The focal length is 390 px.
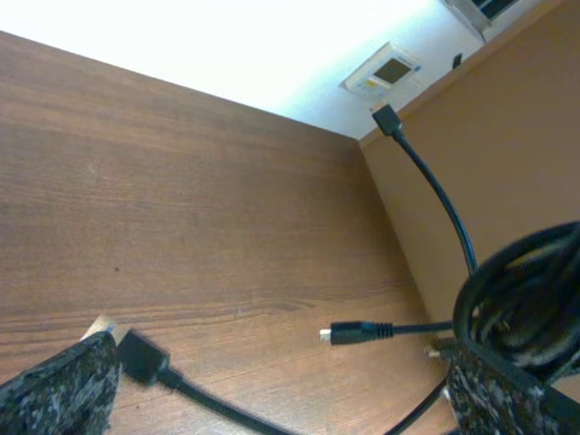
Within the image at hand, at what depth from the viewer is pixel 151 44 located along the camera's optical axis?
0.597 meters

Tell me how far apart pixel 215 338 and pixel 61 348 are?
7.20 inches

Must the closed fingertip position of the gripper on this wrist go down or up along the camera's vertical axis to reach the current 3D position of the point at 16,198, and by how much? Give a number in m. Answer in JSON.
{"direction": "up", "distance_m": 0.055}

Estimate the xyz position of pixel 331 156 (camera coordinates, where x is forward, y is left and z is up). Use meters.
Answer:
(0.937, -0.099, 0.145)

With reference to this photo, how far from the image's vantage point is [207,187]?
2.056ft

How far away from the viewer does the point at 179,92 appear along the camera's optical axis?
0.683m

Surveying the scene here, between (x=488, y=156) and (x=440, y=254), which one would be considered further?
(x=440, y=254)

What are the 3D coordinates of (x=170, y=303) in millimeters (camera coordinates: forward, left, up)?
(497, 151, -110)

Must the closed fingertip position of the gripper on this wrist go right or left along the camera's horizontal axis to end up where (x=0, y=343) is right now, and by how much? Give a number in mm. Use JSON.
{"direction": "left", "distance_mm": 271}

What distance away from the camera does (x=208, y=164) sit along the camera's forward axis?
652 millimetres

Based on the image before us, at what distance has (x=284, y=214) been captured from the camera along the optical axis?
28.49 inches

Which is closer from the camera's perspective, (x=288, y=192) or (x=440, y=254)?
(x=288, y=192)

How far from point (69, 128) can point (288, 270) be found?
384 millimetres

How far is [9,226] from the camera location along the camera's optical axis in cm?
41.4

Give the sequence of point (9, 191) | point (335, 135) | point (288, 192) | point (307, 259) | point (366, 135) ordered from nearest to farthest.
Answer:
point (9, 191) < point (307, 259) < point (288, 192) < point (335, 135) < point (366, 135)

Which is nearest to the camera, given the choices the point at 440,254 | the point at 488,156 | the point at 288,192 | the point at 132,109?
the point at 132,109

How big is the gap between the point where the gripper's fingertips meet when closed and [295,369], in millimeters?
524

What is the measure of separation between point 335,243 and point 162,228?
367 millimetres

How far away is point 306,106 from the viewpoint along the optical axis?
86.3 cm

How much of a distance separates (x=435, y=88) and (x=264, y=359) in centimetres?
73.3

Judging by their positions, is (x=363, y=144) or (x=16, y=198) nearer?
(x=16, y=198)

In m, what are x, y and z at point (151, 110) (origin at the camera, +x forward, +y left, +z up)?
(0.621, 0.219, 0.169)

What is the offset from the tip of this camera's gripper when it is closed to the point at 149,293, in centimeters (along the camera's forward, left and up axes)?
(38.9, 17.4, -5.9)

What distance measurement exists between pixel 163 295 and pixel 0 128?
272 millimetres

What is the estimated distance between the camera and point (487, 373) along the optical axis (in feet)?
0.263

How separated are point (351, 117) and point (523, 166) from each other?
0.393 meters

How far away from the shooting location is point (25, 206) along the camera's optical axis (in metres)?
0.434
